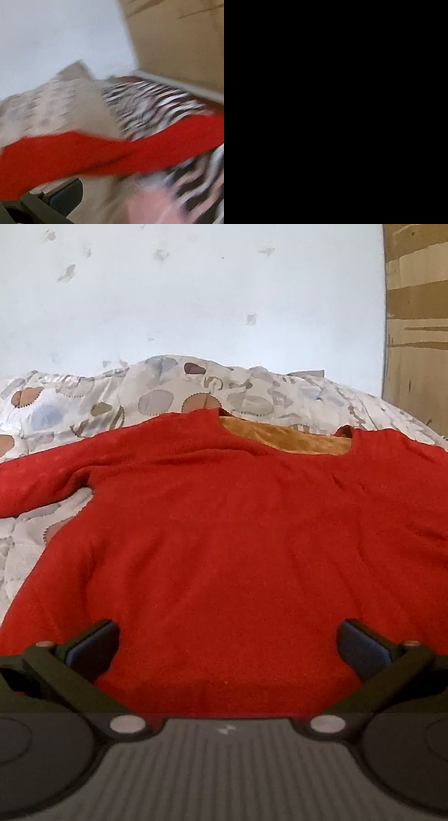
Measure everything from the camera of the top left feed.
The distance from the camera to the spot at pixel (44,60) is 1387 millimeters.
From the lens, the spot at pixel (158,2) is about 833 millimeters away.
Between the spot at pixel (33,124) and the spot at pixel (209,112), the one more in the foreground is the spot at pixel (209,112).
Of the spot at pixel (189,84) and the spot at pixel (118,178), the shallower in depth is the spot at pixel (118,178).
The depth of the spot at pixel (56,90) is 678 millimeters.
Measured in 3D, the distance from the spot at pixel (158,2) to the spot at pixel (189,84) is 390 millimeters.
